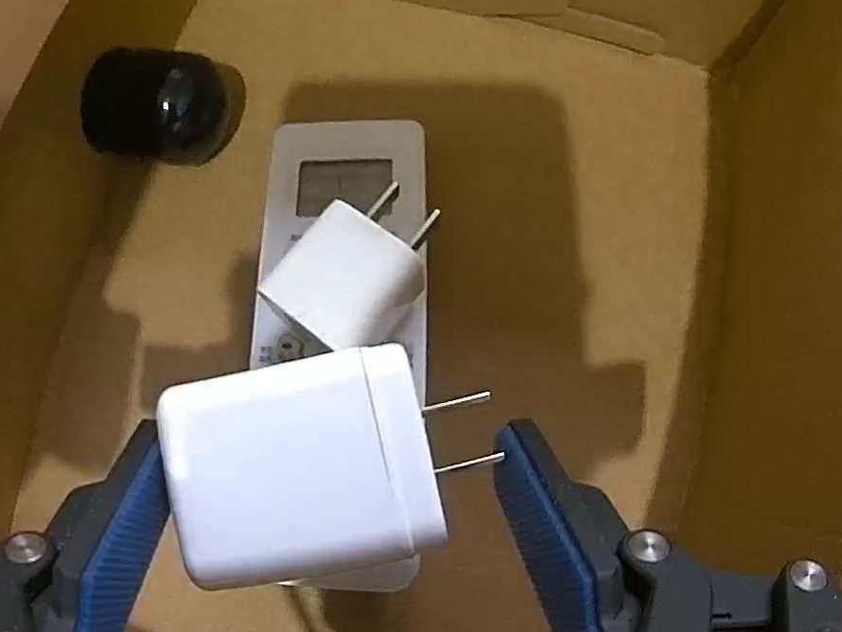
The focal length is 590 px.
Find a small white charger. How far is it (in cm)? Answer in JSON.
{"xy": [351, 278], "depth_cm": 13.0}
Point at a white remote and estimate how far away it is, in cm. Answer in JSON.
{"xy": [351, 158], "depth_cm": 17.4}
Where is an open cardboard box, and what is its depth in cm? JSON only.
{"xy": [826, 205], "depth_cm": 10.8}
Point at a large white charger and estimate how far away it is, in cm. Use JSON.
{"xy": [300, 463], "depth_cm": 10.2}
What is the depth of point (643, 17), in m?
0.169
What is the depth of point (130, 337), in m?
0.184
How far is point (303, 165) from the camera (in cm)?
17.6
